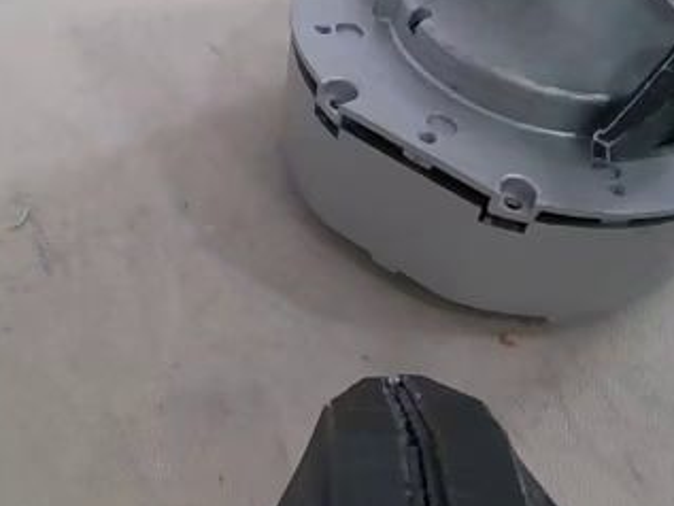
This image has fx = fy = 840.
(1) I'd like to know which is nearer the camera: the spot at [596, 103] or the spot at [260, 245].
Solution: the spot at [596, 103]
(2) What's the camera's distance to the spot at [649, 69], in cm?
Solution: 15.3 centimetres
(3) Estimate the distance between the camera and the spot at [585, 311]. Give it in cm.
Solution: 16.1 centimetres
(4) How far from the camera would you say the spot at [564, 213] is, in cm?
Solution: 13.8 centimetres
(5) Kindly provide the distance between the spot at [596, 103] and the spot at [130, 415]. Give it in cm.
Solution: 9.4 centimetres
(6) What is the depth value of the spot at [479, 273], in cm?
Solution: 15.2 centimetres
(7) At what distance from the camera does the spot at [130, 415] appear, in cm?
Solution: 14.0 centimetres
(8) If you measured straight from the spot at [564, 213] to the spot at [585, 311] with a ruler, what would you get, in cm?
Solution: 3.1 centimetres
